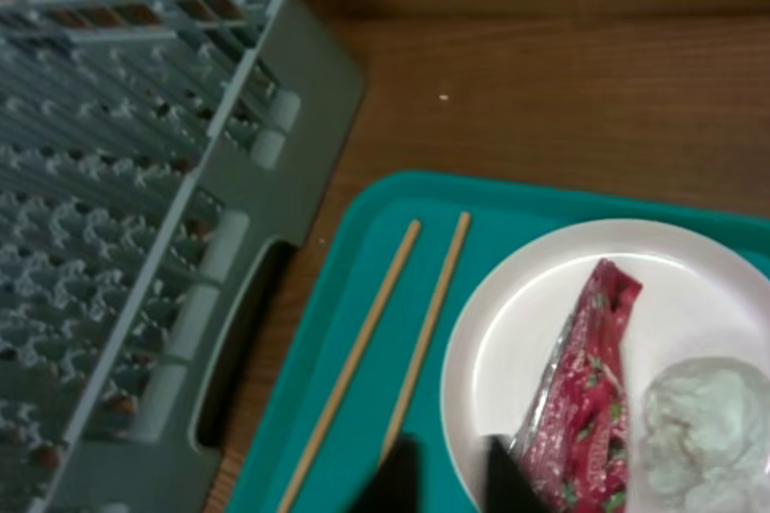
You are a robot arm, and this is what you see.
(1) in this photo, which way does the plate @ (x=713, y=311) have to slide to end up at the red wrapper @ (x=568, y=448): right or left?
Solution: left
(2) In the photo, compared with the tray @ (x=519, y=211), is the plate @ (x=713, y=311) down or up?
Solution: down
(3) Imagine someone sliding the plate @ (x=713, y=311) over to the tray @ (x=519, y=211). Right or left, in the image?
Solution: left
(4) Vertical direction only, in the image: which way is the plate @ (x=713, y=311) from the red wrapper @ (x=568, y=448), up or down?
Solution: up
